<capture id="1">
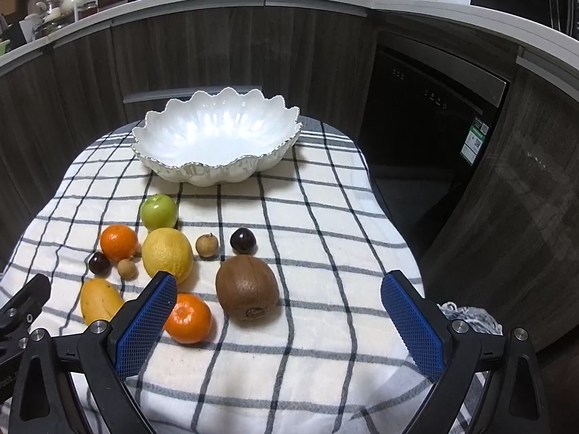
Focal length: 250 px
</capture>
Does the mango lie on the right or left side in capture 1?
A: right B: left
B
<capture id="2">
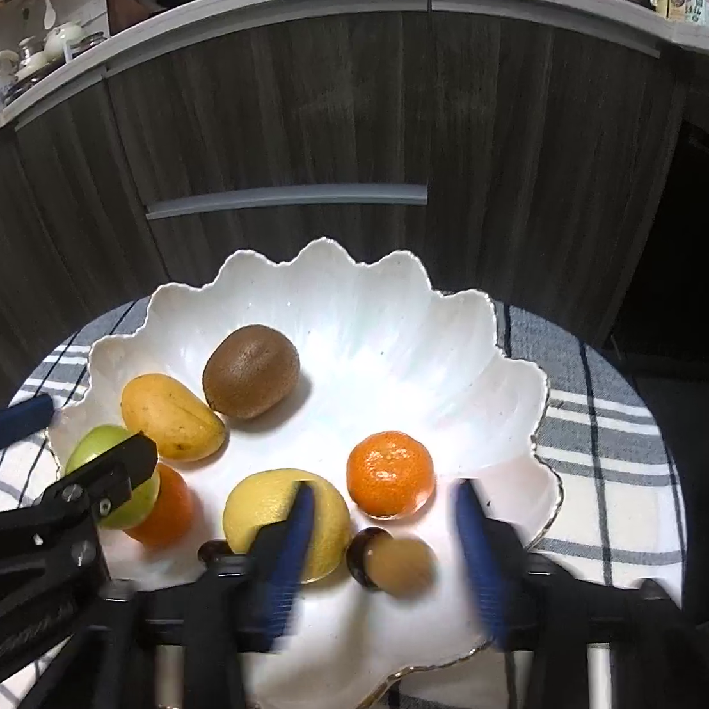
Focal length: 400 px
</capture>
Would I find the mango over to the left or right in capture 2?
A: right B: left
B
